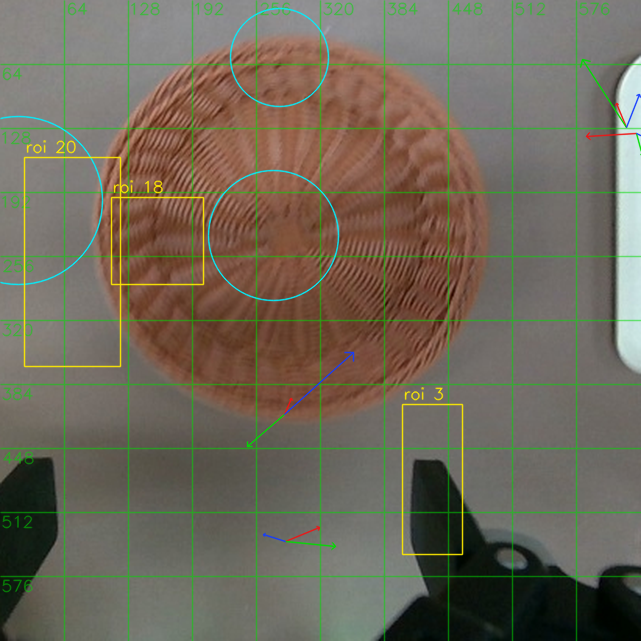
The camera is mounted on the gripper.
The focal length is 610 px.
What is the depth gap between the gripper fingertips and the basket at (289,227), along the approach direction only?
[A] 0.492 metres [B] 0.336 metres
B

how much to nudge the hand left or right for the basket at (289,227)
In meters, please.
right 0.019 metres

